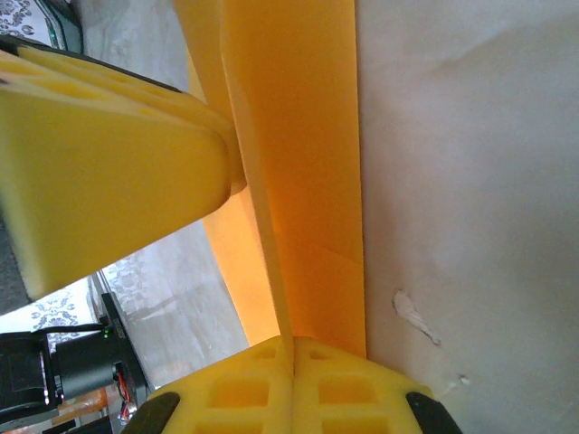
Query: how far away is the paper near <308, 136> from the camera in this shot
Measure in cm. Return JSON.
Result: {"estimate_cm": 8.2}
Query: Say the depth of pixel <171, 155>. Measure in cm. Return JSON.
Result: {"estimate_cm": 6.4}
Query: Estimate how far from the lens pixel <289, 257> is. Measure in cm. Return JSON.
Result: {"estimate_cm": 9.3}
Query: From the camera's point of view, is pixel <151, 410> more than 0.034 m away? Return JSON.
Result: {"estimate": true}
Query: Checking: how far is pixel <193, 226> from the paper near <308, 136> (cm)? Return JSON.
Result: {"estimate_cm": 10.1}
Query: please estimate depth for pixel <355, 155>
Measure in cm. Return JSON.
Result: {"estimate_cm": 7.5}
